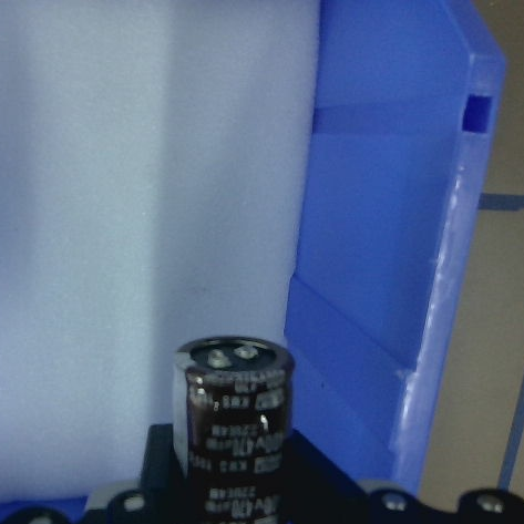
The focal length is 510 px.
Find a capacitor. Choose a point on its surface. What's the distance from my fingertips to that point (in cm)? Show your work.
Where the fingertips would meet: pixel (227, 455), depth ≈ 16.0 cm
Capacitor: pixel (232, 379), depth ≈ 12.3 cm
Ahead = object depth - fingertip depth = 12.3 - 16.0 = -3.7 cm
Right of the fingertips ≈ -0.1 cm
Down from the fingertips ≈ -3.2 cm
Straight-line distance = √(ahead² + right² + down²) = √((-3.7)² + (-0.1)² + (-3.2)²) = 4.9 cm
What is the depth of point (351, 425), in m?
0.236
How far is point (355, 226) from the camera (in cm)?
23.9
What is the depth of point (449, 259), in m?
0.186
